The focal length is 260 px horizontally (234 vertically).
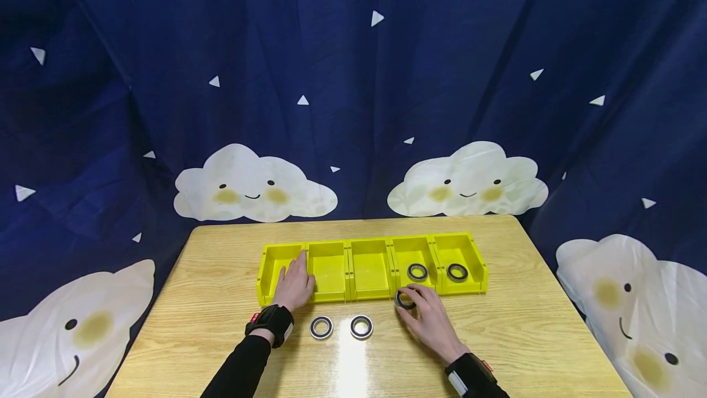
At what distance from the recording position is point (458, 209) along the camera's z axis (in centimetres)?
79.5

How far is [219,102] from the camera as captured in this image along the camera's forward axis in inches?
20.38

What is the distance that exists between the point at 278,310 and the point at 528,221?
0.75m

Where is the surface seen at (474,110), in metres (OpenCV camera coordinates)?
(0.251, -0.198, 0.537)

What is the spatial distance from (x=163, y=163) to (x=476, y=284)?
80.2cm

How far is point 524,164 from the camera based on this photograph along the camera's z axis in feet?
2.21

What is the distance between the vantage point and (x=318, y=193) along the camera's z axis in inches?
28.83

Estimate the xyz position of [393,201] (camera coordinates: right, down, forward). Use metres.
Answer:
(0.126, 0.011, 0.764)

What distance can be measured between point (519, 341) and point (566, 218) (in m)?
0.34

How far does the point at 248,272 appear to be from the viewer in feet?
2.31

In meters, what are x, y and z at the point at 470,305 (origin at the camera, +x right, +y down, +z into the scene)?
(0.279, 0.276, 0.616)

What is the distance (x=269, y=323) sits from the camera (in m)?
0.46

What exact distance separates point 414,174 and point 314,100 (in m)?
0.32

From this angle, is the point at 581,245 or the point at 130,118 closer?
the point at 130,118

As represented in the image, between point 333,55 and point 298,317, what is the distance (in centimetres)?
61.0

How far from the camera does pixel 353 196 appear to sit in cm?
73.8

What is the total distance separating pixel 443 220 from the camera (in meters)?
0.81

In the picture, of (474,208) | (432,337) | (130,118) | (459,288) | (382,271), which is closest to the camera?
(432,337)

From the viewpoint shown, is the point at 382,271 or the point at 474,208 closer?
the point at 382,271

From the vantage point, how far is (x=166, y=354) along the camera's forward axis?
1.845ft

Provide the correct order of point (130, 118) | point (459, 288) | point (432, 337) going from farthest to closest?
point (459, 288), point (130, 118), point (432, 337)

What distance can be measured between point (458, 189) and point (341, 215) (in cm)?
34.6

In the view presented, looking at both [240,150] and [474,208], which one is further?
[474,208]
